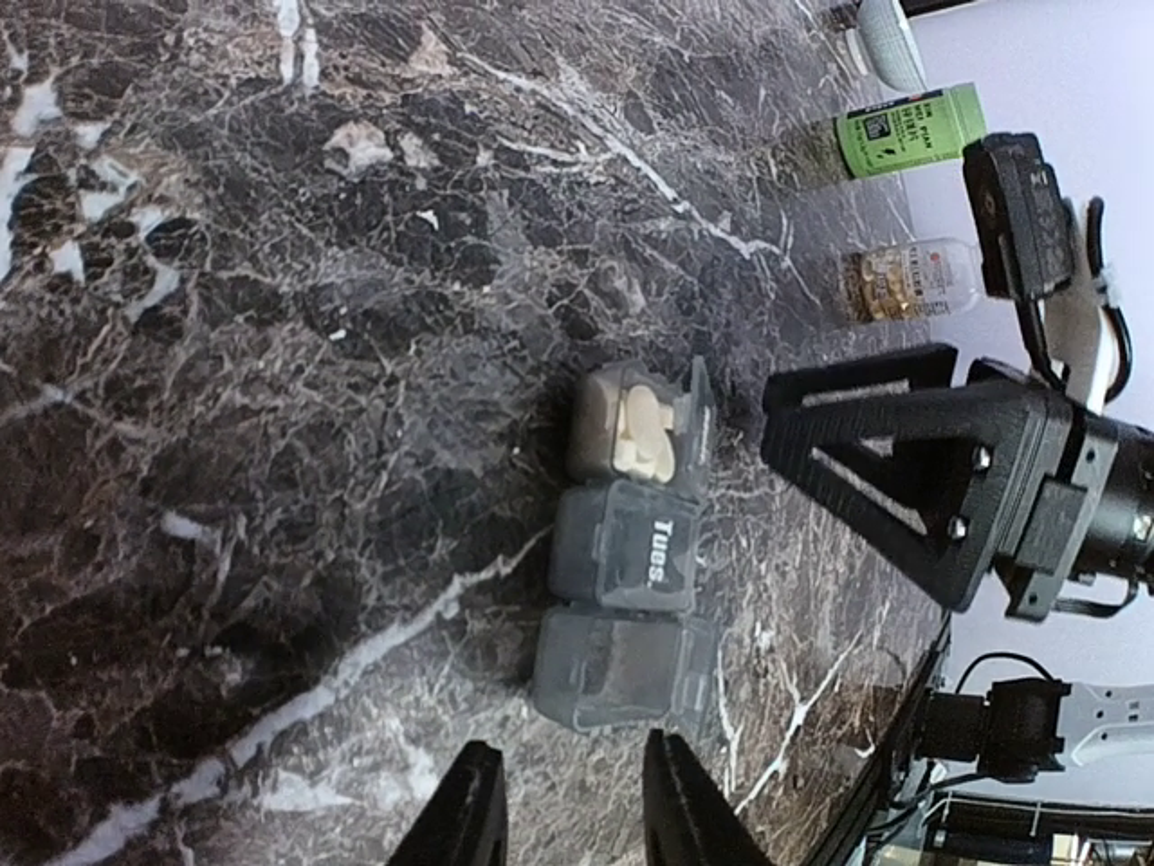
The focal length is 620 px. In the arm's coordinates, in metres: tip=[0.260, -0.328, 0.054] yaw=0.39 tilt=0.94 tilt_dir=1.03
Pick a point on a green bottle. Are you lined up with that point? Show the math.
Green bottle: pixel (920, 130)
Going straight down, the gripper lands at: (427, 704)
Gap right in the image ≈ 0.317 m
Gap up in the image ≈ 0.268 m
Image right, in the arm's axes = (cos(yaw), sin(yaw)) = (cos(0.39), sin(0.39)) = (0.925, 0.380)
Image up, in the arm's axes = (-sin(yaw), cos(yaw)) = (-0.380, 0.925)
Move = gap right × image right + gap up × image up = 0.317 × (0.925, 0.380) + 0.268 × (-0.380, 0.925) = (0.191, 0.368) m
Target = tip + move = (0.260, -0.328) + (0.191, 0.368) = (0.451, 0.040) m
Length of the move = √(0.191² + 0.368²) = 0.415 m
Lined up (within 0.02 m)? 0.415 ≥ 0.02, so no
